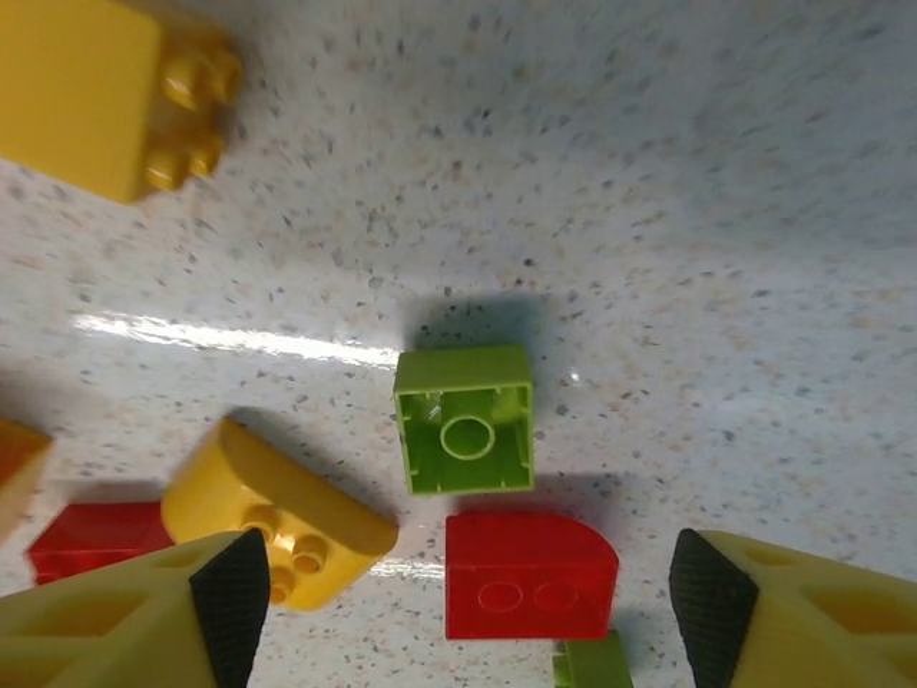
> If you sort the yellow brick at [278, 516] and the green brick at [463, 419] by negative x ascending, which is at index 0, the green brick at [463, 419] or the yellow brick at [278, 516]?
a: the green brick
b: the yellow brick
a: the green brick
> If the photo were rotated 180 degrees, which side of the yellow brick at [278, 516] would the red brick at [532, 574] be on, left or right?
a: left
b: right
a: left
